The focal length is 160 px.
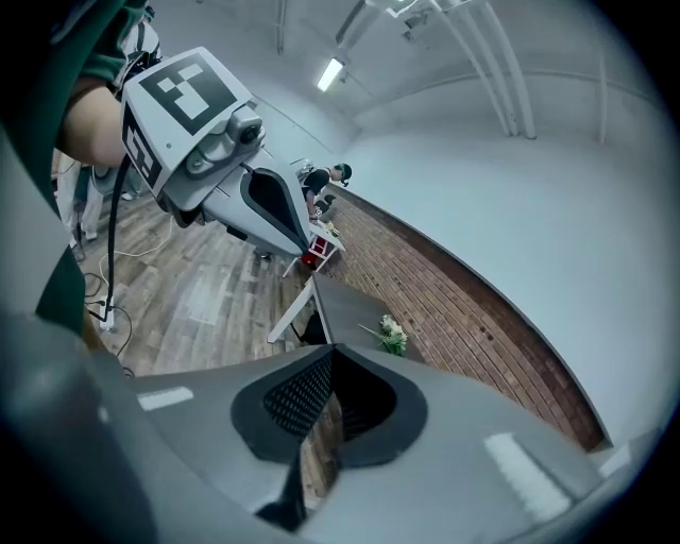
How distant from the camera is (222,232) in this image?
5.828 ft

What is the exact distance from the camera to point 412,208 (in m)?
1.409

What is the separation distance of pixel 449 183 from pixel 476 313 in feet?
3.596

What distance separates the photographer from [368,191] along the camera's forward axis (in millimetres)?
2120

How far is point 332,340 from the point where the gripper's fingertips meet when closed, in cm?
56.0

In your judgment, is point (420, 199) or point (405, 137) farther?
point (405, 137)

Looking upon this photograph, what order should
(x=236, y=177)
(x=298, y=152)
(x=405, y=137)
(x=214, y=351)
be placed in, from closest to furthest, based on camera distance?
(x=236, y=177) < (x=214, y=351) < (x=405, y=137) < (x=298, y=152)

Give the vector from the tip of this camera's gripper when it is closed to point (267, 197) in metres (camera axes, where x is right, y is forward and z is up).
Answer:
(-0.063, 0.040, 0.124)

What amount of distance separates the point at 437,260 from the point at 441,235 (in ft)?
0.691

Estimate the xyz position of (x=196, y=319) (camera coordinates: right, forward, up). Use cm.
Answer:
(-98.5, 88.3, -35.7)

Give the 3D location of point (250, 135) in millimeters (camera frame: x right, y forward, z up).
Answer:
(-67, 93, 101)

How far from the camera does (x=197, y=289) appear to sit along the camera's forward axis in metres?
1.042

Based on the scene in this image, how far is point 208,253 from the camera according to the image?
4.551 ft

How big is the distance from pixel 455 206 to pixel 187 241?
2.460 m

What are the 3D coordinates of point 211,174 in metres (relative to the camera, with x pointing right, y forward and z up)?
(-0.092, 0.091, 0.068)

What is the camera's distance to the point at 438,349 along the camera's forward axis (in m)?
0.930

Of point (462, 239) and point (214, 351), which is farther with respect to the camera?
point (462, 239)

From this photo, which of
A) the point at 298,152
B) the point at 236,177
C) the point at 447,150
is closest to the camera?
the point at 236,177

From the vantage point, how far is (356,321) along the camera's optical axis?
0.828 meters

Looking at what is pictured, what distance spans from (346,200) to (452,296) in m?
2.368

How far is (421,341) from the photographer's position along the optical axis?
1040mm

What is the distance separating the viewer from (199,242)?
138.0 centimetres

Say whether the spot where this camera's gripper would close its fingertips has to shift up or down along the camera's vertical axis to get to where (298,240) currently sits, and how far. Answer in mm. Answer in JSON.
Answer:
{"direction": "up", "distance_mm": 80}

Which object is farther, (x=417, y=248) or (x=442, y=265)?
(x=417, y=248)

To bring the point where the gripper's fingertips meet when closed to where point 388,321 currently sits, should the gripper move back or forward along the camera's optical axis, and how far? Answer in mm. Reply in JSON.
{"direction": "forward", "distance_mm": 869}

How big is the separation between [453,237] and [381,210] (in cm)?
107.8

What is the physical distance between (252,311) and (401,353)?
1201mm
